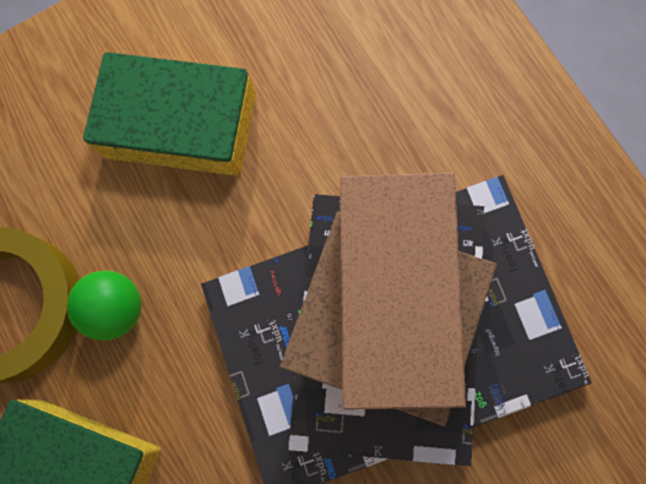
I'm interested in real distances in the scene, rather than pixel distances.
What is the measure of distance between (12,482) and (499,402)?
0.323 m

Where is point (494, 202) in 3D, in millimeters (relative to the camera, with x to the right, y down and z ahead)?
(123, -28, 481)

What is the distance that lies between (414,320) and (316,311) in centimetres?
6.5

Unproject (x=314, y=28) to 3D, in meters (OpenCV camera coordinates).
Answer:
(-0.006, -0.169, 0.548)

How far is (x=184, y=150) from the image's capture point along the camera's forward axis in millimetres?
494

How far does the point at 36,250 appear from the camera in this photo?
0.502 m

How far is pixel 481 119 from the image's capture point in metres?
0.517

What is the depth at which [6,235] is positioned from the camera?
50.7 centimetres

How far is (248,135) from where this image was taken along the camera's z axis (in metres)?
0.530

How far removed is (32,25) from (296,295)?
31.7 cm

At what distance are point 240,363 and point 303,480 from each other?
9.0 cm

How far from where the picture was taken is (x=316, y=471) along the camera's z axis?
1.481 feet

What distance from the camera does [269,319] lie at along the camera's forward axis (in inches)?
18.84

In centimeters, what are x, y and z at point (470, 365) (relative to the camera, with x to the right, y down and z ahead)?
(9.8, 8.2, 44.6)

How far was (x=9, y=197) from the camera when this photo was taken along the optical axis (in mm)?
540

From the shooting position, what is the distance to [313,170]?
520 millimetres
